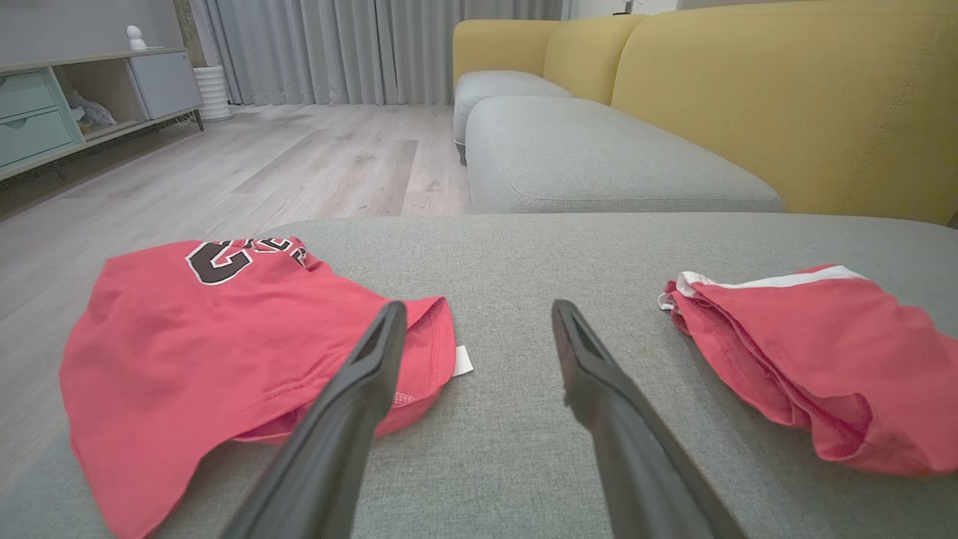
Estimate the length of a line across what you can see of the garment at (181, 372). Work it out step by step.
Physical span ≈ 20.9 cm
Edge pixels: (93, 494), (278, 238)
Apparent span = √((278 - 93)² + (494 - 238)²) = 316 px
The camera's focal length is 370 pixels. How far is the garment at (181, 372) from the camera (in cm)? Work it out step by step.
Depth = focal length · physical span / apparent span = 370 · 20.9 / 316 = 24.5 cm
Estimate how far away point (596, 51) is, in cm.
167.3
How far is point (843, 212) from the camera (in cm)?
65.6
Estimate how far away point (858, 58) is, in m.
0.59
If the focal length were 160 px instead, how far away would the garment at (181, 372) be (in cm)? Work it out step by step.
Depth = focal length · physical span / apparent span = 160 · 20.9 / 316 = 10.6 cm
